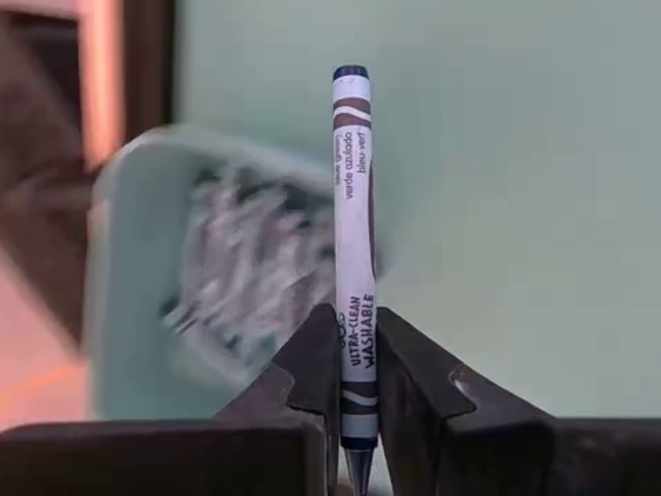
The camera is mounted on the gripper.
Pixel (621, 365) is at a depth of 0.199 meters.
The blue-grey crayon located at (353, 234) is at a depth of 0.093 meters.
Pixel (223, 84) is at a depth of 0.184 meters.
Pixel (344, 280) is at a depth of 0.094 meters.
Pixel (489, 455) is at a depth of 0.045 meters.
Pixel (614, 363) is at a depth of 0.200 meters.
